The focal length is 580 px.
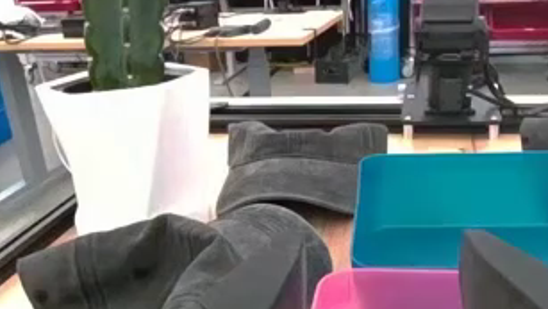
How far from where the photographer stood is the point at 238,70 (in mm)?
2524

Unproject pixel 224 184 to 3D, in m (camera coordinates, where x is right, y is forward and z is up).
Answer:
(-0.050, 0.606, -0.031)

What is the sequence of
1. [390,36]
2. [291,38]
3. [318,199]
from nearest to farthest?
1. [318,199]
2. [291,38]
3. [390,36]

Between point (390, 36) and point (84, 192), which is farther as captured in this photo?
point (390, 36)

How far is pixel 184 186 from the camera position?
1.759 ft

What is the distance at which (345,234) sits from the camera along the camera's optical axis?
51.6cm

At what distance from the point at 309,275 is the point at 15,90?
2.54 metres

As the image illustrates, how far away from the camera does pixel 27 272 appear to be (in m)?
0.43

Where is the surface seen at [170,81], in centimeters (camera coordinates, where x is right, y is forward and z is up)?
(-9.2, 53.5, 6.6)

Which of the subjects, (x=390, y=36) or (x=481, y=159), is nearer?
(x=481, y=159)

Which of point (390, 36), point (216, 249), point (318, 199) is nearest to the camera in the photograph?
point (216, 249)

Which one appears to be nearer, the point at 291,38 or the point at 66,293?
the point at 66,293

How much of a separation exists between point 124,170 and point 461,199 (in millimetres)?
292

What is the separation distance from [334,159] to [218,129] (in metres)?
0.29

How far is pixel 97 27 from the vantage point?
487mm

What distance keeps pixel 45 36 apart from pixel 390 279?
227.4 cm

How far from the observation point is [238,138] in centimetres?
65.1

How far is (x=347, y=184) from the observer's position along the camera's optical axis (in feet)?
1.85

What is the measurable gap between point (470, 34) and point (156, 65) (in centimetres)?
38.1

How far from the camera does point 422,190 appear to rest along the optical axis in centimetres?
50.0

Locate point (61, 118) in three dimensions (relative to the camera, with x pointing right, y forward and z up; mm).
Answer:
(-170, 486, 29)

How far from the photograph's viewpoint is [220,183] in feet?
2.15

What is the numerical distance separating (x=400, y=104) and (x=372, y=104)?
1.59 inches
